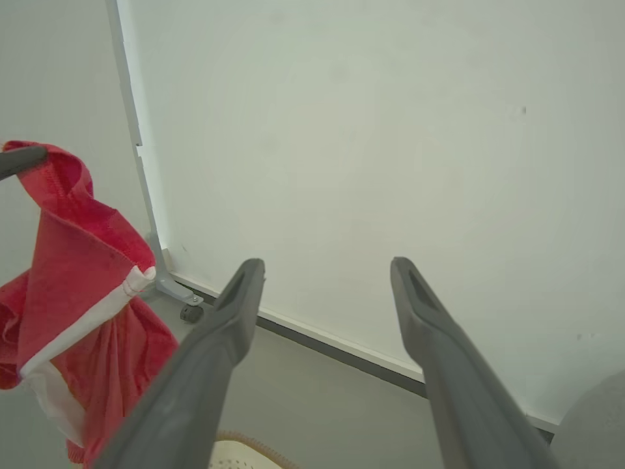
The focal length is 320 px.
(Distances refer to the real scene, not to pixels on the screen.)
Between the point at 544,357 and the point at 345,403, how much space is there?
0.41 metres

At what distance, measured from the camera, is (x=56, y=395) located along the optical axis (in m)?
0.24

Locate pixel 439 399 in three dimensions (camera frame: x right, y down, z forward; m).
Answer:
(0.029, 0.038, 0.067)

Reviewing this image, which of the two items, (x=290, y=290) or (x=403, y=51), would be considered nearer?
(x=403, y=51)

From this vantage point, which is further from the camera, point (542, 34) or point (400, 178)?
point (400, 178)

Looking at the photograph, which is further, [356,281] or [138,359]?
[356,281]

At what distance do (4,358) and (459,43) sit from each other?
615 mm

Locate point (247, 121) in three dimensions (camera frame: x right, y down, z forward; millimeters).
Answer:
(-142, -248, 730)

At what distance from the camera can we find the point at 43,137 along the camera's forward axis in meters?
0.76

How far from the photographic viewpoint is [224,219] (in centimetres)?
88.2

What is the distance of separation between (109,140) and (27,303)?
0.76m

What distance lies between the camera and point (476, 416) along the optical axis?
0.182 ft

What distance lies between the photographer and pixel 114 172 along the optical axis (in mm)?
889

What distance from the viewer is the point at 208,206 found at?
0.90 m

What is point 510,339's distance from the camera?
0.52 meters

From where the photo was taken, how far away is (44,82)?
0.74 metres

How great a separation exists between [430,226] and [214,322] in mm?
526

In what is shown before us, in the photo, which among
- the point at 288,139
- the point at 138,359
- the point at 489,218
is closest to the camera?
the point at 138,359

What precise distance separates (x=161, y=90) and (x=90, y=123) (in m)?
0.19

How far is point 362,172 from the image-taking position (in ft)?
1.98

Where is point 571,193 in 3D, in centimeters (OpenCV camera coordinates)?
(36.6, -6.0, 41.9)

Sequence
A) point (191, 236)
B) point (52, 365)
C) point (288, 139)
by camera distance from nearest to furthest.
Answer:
point (52, 365), point (288, 139), point (191, 236)

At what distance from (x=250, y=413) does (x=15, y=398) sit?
55.3 centimetres
